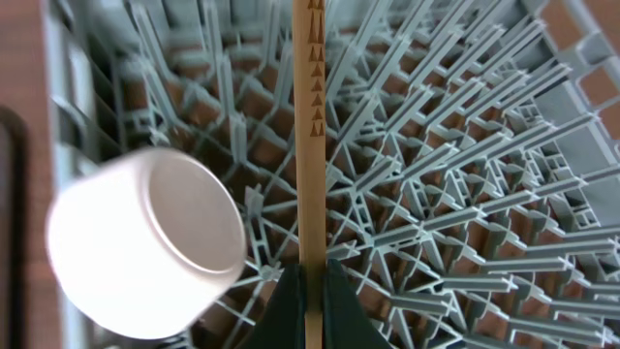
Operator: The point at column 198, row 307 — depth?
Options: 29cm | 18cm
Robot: 18cm
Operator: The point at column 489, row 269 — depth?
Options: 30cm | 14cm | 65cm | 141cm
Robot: 30cm
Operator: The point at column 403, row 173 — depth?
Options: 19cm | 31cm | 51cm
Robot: 31cm
